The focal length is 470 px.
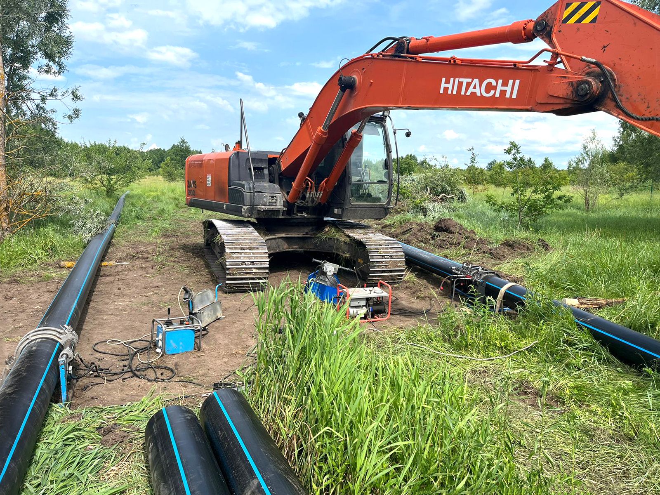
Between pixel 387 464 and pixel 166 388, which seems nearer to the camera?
pixel 387 464

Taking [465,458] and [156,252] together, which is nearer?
[465,458]

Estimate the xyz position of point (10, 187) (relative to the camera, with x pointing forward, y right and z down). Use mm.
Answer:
(9180, -6229, -1177)

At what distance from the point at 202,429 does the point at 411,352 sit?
2031mm

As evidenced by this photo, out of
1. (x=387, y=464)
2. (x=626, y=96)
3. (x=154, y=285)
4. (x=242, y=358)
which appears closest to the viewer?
(x=387, y=464)

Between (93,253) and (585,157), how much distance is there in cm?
1518

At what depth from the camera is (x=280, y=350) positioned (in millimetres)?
3418

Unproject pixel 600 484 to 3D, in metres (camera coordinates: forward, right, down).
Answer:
(2.93, 1.68, 1.48)

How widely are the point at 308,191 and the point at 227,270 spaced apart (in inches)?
72.0

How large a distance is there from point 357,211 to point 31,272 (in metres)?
5.50

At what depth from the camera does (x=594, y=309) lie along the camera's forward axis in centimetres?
569

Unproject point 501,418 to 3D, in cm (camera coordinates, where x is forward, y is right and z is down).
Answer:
(316, 115, 115)

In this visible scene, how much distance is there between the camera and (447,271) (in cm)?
741

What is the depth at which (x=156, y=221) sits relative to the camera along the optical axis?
14703 millimetres

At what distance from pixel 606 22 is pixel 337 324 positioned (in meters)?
3.06

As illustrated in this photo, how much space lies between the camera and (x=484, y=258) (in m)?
8.98

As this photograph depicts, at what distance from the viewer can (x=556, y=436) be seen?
3.37 meters

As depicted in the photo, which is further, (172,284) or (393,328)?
(172,284)

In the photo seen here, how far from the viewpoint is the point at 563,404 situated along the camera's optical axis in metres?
3.84

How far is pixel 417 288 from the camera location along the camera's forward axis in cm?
755

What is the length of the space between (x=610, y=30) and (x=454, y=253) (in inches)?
239

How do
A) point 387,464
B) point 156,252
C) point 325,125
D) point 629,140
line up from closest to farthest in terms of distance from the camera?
point 387,464
point 325,125
point 156,252
point 629,140

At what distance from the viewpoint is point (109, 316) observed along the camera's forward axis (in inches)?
235
